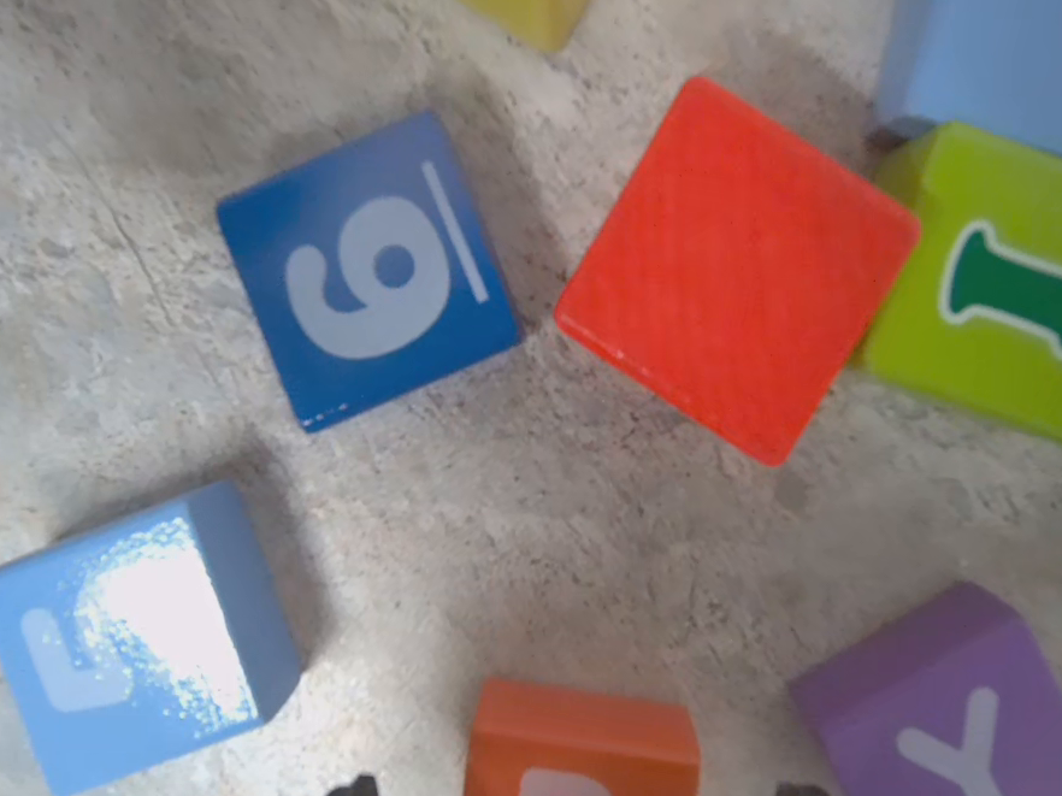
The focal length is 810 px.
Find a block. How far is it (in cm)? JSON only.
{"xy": [732, 279], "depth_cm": 9.0}
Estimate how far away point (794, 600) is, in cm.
12.0
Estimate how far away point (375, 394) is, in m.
0.103
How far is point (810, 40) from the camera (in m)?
0.117
